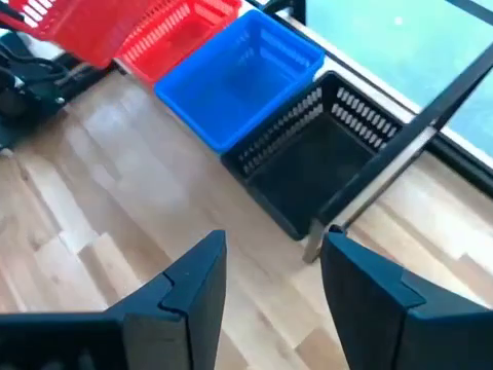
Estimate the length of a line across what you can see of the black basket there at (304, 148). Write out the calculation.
Physical size: about 15.4 cm
Opposite edges: (258, 202), (357, 90)
Size in the image = sqrt((357 - 258)^2 + (202 - 90)^2) = 149 px
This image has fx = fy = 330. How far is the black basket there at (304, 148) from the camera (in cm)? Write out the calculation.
Distance = focal length * physical size / size in the image = 330 * 15.4 / 149 = 34.1 cm
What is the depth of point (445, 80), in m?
1.485
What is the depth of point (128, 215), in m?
0.419
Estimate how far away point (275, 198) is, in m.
0.369
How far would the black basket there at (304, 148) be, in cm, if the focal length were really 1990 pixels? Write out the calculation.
Distance = focal length * physical size / size in the image = 1990 * 15.4 / 149 = 205.7 cm
